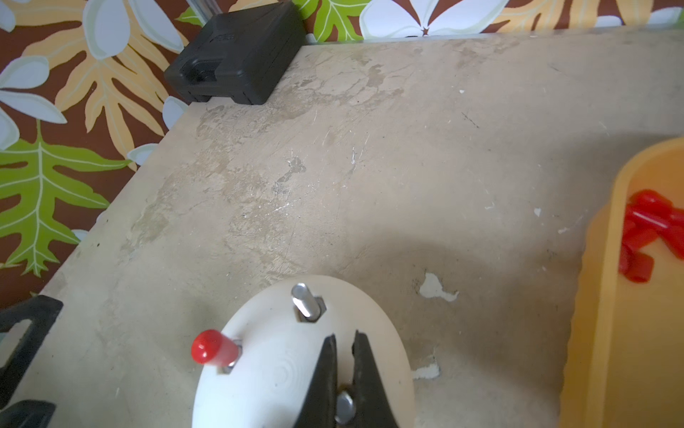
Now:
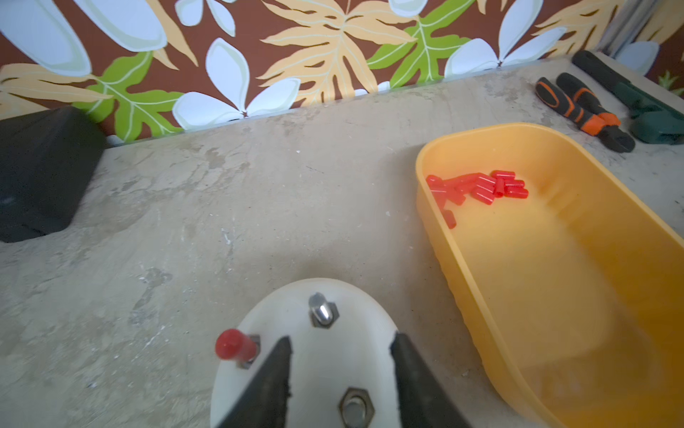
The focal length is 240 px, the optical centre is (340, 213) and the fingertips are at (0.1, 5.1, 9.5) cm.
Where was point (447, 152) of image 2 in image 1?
out of view
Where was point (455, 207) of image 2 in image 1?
[666, 257]
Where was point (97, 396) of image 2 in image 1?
[244, 224]
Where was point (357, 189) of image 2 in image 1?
[513, 164]
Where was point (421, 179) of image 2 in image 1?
[619, 190]
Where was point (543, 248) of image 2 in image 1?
out of view
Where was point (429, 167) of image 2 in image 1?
[657, 178]
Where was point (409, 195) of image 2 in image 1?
[588, 204]
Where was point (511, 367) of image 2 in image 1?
out of view
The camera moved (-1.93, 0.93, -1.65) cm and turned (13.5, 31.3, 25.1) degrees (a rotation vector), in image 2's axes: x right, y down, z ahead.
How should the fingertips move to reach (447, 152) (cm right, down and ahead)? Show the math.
In image 1: out of view, so can't triangulate
Estimated depth ≈ 26.4 cm
Right of the camera ≈ 11.8 cm
Down from the camera ≈ -6.2 cm
Offset = (right, down, depth) - fingertips = (11.8, -6.2, 26.4) - (0.1, 5.1, 9.5) = (11.7, -11.3, 16.9) cm
Would closing now pinch that exact spot? no
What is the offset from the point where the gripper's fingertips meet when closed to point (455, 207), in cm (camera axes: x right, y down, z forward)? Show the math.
In image 1: (666, 257)
Lens distortion: small, but non-square pixels can throw off triangulation
Estimated depth ≈ 27.9 cm
Right of the camera = (x - centre x) * depth / focal length = (455 - 340) * 27.9 / 240 = 13.4 cm
Down from the camera = (y - centre y) * depth / focal length = (207 - 213) * 27.9 / 240 = -0.7 cm
Offset = (right, down, depth) - fingertips = (13.4, -0.7, 27.9) - (0.1, 5.1, 9.5) = (13.3, -5.8, 18.4) cm
Would closing now pinch that exact spot? no
